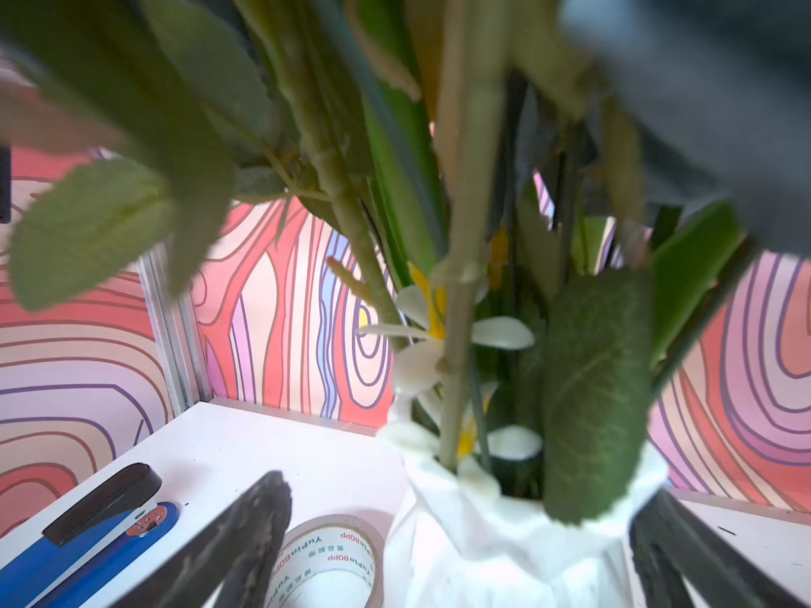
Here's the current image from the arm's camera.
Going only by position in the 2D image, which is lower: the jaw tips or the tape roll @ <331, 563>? the tape roll @ <331, 563>
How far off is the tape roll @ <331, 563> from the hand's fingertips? approximately 26.0 cm
